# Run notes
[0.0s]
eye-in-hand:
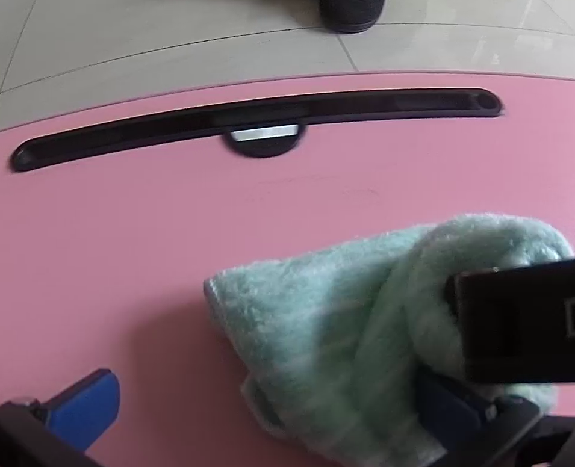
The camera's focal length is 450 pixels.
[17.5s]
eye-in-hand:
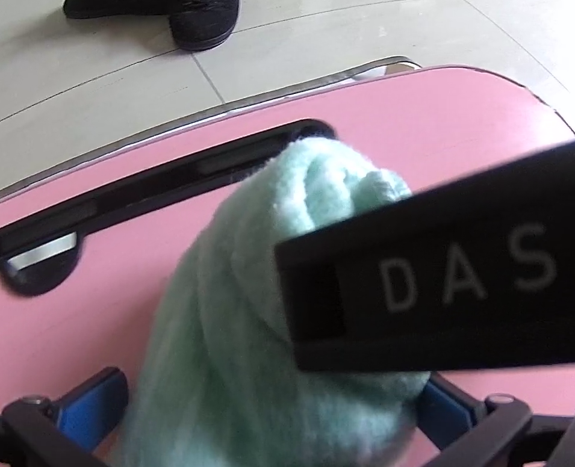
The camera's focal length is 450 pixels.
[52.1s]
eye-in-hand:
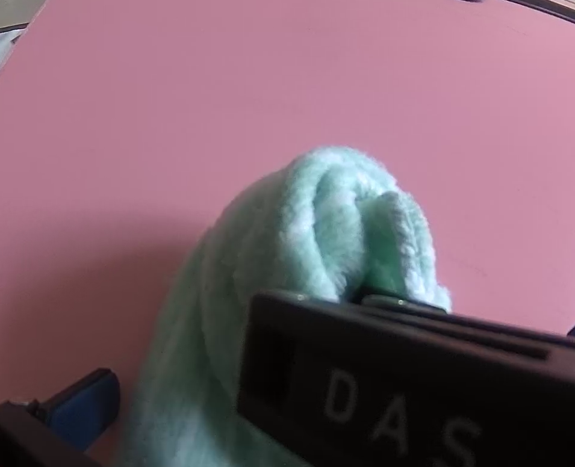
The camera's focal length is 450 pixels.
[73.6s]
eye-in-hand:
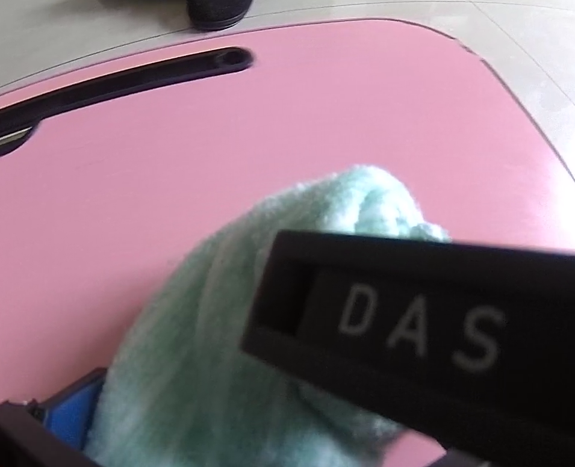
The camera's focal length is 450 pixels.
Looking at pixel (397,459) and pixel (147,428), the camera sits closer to pixel (147,428).
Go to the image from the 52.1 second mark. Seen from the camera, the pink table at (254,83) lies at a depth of 21.8 cm.
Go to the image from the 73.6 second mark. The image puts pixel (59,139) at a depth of 20.9 cm.
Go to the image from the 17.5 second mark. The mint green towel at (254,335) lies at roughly 10.5 cm from the camera.
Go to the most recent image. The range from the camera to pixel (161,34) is 70.6 cm.
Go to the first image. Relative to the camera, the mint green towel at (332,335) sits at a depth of 14.2 cm.
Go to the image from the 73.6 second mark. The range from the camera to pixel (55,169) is 19.8 cm.
